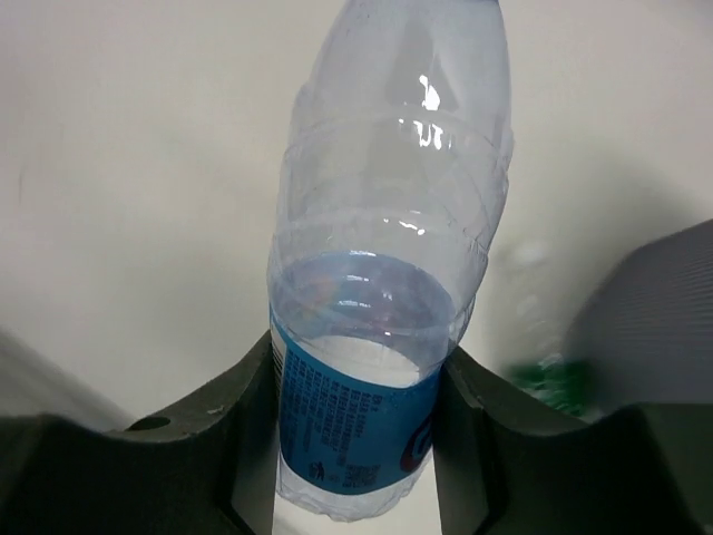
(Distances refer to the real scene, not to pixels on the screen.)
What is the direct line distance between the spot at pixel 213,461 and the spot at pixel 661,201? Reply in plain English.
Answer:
Roughly 0.522 m.
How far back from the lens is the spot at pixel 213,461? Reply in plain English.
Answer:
Looks like 0.068 m.
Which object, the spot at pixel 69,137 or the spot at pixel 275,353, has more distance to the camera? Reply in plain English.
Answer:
I think the spot at pixel 69,137.
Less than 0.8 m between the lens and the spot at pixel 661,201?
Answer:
Yes
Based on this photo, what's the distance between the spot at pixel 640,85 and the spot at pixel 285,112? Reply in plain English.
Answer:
Somewhere around 0.380 m.
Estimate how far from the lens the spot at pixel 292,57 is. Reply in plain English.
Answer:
Its depth is about 0.433 m.
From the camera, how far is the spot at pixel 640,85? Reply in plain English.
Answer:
About 0.469 m from the camera.
